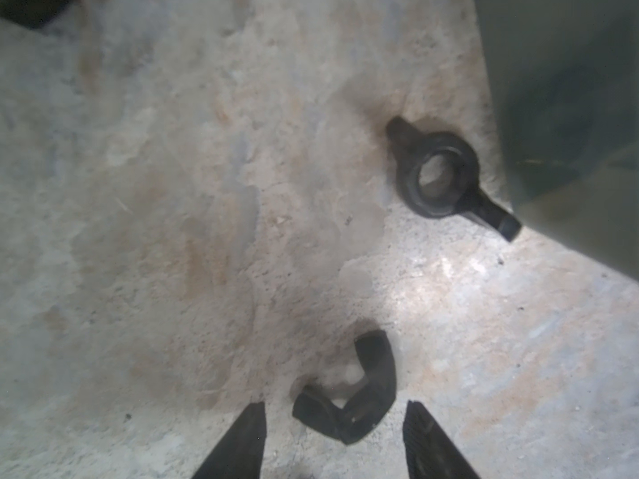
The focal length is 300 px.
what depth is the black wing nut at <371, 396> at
roughly 0.095 meters

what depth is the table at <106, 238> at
roughly 0.084 meters

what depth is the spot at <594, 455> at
roughly 0.117 meters

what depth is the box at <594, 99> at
roughly 0.047 meters

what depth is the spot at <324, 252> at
roughly 0.088 meters

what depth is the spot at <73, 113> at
roughly 0.075 meters

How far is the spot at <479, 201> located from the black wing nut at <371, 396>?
roughly 0.064 meters

